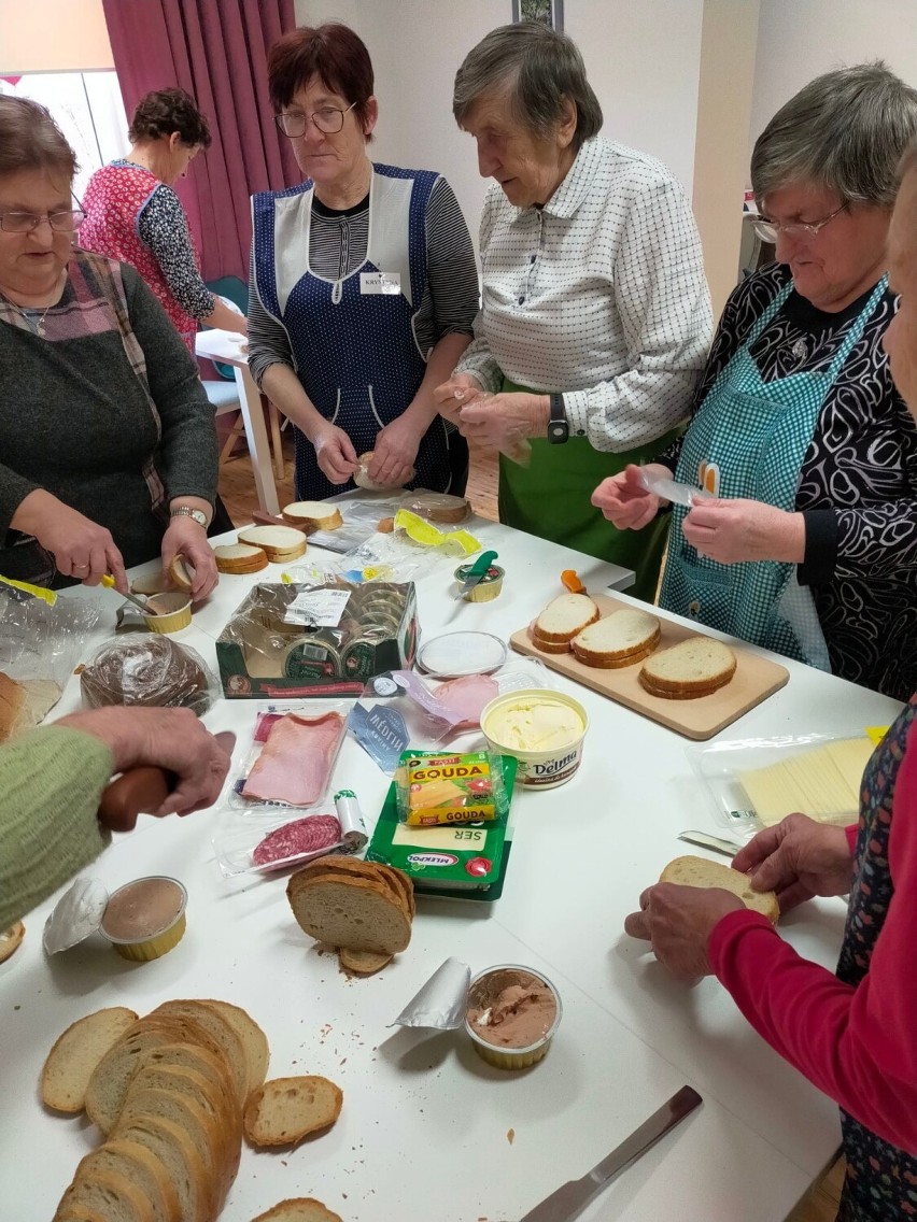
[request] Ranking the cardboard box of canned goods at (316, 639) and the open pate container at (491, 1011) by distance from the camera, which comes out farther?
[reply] the cardboard box of canned goods
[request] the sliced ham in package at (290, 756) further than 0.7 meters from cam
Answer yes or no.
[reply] yes
